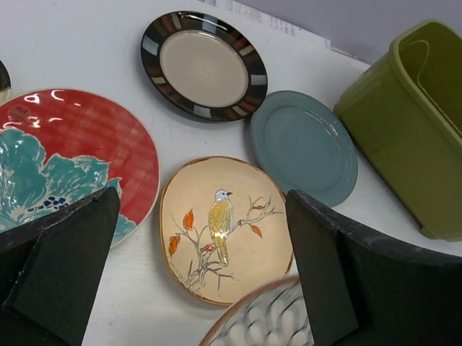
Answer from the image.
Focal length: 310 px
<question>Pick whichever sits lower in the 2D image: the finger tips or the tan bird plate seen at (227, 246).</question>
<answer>the tan bird plate seen at (227, 246)</answer>
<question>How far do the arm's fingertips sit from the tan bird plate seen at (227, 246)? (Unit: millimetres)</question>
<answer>277 millimetres</answer>
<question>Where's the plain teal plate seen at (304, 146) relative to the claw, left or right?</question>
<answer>right</answer>
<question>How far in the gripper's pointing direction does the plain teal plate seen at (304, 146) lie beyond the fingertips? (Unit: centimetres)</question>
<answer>27.7 centimetres</answer>
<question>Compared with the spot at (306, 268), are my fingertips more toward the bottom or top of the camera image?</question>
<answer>top</answer>
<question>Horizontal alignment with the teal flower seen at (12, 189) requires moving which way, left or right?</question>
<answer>left</answer>
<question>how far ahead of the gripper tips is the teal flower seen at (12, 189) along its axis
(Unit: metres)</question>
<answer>0.105 metres</answer>
